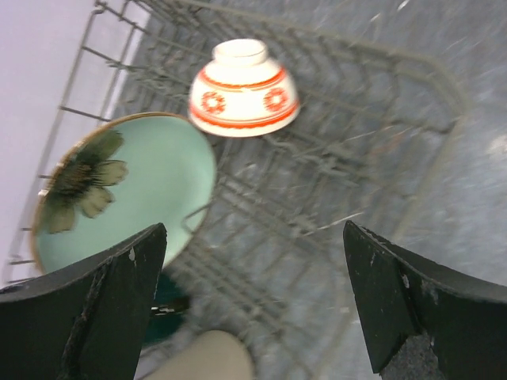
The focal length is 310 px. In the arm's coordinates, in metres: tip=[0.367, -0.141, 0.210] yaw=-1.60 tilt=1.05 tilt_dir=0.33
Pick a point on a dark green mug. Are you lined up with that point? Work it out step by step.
Dark green mug: at (162, 305)
Spot straight below the gripper: (356, 221)
Offset right in the image: about -0.205 m
Offset up in the image: about -0.097 m
Image right, in the arm's axes = (cos(yaw), sin(yaw)) = (cos(-1.60), sin(-1.60)) = (-0.029, -1.000)
Image up, in the arm's axes = (-sin(yaw), cos(yaw)) = (1.000, -0.029)
Move = offset right * image right + offset up * image up = -0.205 * (-0.029, -1.000) + (-0.097) * (1.000, -0.029) = (-0.091, 0.208) m
New position = tip + move = (0.367, -0.141) + (-0.091, 0.208) = (0.276, 0.067) m
Length of the move = sqrt((-0.091)^2 + 0.208^2) = 0.227 m
Lined up (within 0.02 m)? 0.227 >= 0.02, so no
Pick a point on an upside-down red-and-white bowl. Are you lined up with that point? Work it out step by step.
Upside-down red-and-white bowl: at (243, 89)
Spot straight below the gripper: (356, 221)
Offset right in the image: about -0.068 m
Offset up in the image: about 0.117 m
Image right, in the arm's axes = (cos(yaw), sin(yaw)) = (cos(-1.60), sin(-1.60)) = (-0.029, -1.000)
Image up, in the arm's axes = (-sin(yaw), cos(yaw)) = (1.000, -0.029)
Move = offset right * image right + offset up * image up = -0.068 * (-0.029, -1.000) + 0.117 * (1.000, -0.029) = (0.119, 0.065) m
New position = tip + move = (0.367, -0.141) + (0.119, 0.065) = (0.486, -0.076) m
Length of the move = sqrt(0.119^2 + 0.065^2) = 0.136 m
Lined up (within 0.02 m)? 0.136 >= 0.02, so no
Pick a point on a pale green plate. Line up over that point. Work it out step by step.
Pale green plate: at (127, 190)
Spot straight below the gripper: (356, 221)
Offset right in the image: about -0.184 m
Offset up in the image: about 0.031 m
Image right, in the arm's axes = (cos(yaw), sin(yaw)) = (cos(-1.60), sin(-1.60)) = (-0.029, -1.000)
Image up, in the arm's axes = (-sin(yaw), cos(yaw)) = (1.000, -0.029)
Move = offset right * image right + offset up * image up = -0.184 * (-0.029, -1.000) + 0.031 * (1.000, -0.029) = (0.036, 0.183) m
New position = tip + move = (0.367, -0.141) + (0.036, 0.183) = (0.403, 0.042) m
Length of the move = sqrt(0.036^2 + 0.183^2) = 0.187 m
Lined up before the move (within 0.02 m)? 0.187 >= 0.02, so no
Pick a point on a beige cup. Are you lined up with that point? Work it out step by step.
Beige cup: at (202, 356)
Spot straight below the gripper: (356, 221)
Offset right in the image: about -0.140 m
Offset up in the image: about -0.137 m
Image right, in the arm's axes = (cos(yaw), sin(yaw)) = (cos(-1.60), sin(-1.60)) = (-0.029, -1.000)
Image up, in the arm's axes = (-sin(yaw), cos(yaw)) = (1.000, -0.029)
Move = offset right * image right + offset up * image up = -0.140 * (-0.029, -1.000) + (-0.137) * (1.000, -0.029) = (-0.133, 0.144) m
New position = tip + move = (0.367, -0.141) + (-0.133, 0.144) = (0.234, 0.003) m
Length of the move = sqrt((-0.133)^2 + 0.144^2) = 0.196 m
Lined up (within 0.02 m)? 0.196 >= 0.02, so no
